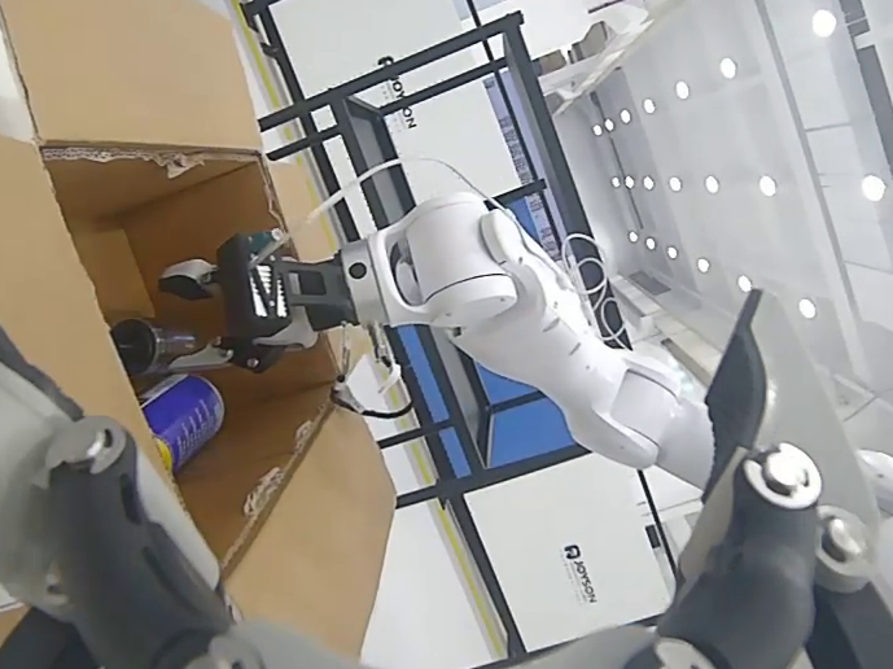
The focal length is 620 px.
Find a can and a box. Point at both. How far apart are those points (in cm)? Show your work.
Can: pixel (184, 410), depth ≈ 48.8 cm
Box: pixel (144, 162), depth ≈ 39.5 cm
Gap in the image plane ≈ 18.0 cm
Depth gap = 48.8 − 39.5 = 9.3 cm
Total distance = √(gap in the image plane² + depth gap²) = √(18.0² + 9.3²) = 20.3 cm
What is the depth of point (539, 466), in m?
1.278
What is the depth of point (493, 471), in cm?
121.9
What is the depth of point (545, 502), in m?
3.504
